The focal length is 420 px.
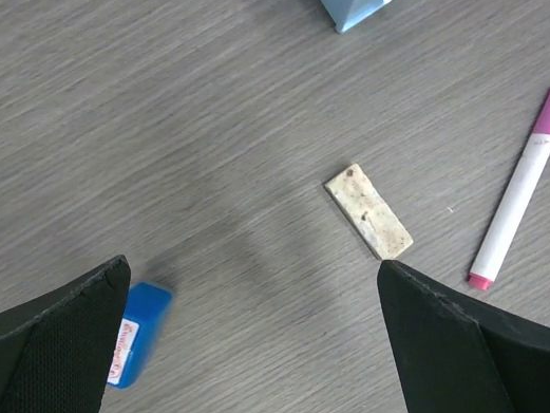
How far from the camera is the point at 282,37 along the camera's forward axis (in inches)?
9.08

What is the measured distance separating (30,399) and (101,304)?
41 millimetres

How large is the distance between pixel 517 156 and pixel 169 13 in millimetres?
212

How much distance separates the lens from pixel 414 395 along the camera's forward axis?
118 mm

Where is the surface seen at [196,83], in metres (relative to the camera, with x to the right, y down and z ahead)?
(-0.043, -0.067, 0.229)

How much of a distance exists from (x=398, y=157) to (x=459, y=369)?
0.158 meters

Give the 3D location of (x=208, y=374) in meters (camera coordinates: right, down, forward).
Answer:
(-0.037, 0.095, 0.230)

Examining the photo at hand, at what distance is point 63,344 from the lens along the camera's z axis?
0.098 meters

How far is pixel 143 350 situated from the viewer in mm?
184

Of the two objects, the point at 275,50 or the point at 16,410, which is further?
the point at 275,50

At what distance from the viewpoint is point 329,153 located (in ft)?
0.763

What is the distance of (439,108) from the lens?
236 millimetres

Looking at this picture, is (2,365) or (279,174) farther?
(279,174)

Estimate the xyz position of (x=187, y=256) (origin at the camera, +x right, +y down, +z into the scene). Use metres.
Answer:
(-0.049, 0.028, 0.229)

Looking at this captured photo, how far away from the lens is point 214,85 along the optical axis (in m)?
0.229

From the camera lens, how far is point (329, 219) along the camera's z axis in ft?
0.764

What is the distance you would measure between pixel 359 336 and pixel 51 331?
0.588 feet

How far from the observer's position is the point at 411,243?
0.735 feet

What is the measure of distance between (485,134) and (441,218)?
53 millimetres

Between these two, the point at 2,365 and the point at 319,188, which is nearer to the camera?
the point at 2,365

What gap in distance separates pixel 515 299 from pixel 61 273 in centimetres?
25.8
